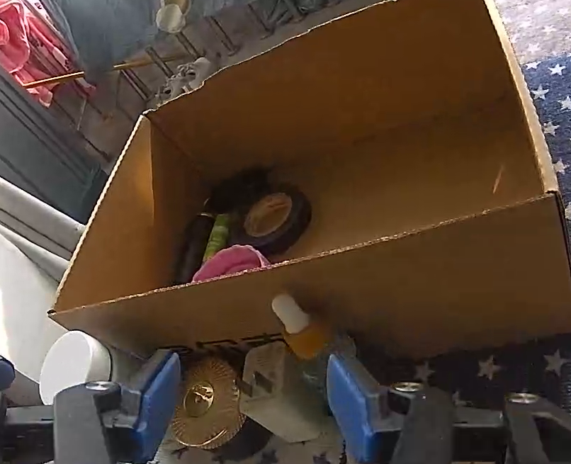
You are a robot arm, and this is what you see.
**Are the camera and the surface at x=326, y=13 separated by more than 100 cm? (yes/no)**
yes

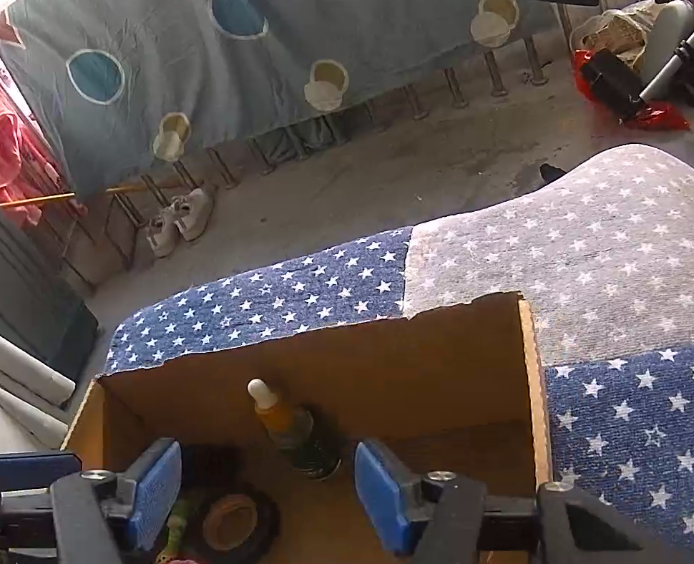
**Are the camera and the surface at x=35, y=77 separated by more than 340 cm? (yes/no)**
no

